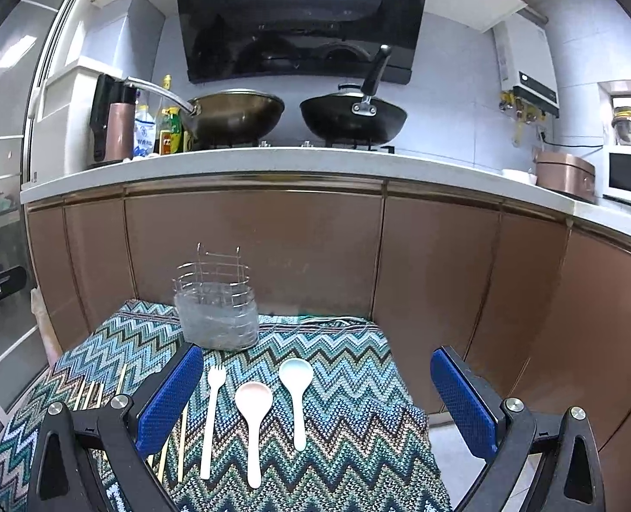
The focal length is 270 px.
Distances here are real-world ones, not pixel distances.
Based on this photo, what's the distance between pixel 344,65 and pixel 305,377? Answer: About 102.8 centimetres
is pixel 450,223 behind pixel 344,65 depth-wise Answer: No
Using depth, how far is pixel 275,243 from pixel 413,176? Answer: About 29.5 centimetres
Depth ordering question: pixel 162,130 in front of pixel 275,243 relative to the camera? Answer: No
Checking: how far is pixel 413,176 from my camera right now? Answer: About 46.7 centimetres
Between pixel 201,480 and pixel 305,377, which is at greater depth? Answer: Pixel 305,377
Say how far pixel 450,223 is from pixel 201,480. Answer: About 59.8 centimetres
